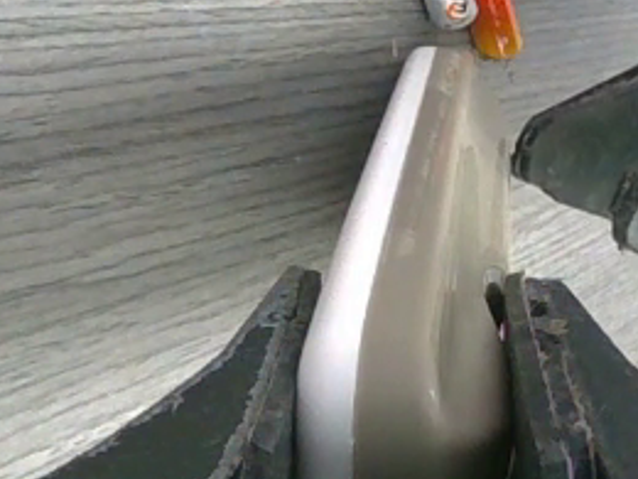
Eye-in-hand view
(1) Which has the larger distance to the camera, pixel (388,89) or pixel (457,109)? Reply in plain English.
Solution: Of pixel (388,89) and pixel (457,109), the more remote from the camera is pixel (388,89).
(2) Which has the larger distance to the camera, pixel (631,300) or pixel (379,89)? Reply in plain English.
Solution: Of pixel (631,300) and pixel (379,89), the more remote from the camera is pixel (631,300).
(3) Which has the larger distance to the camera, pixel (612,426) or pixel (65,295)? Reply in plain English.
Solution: Of pixel (612,426) and pixel (65,295), the more remote from the camera is pixel (65,295).
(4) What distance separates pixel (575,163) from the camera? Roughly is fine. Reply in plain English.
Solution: Looking through the camera, pixel (575,163) is about 0.21 m away.
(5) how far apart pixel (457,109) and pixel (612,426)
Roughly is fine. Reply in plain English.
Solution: Pixel (612,426) lies at a distance from pixel (457,109) of about 0.09 m.
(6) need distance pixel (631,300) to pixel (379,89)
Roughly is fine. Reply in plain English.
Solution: The direct distance between pixel (631,300) and pixel (379,89) works out to 0.18 m.
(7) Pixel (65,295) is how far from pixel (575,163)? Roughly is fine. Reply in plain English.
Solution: As the crow flies, pixel (575,163) to pixel (65,295) is 0.10 m.
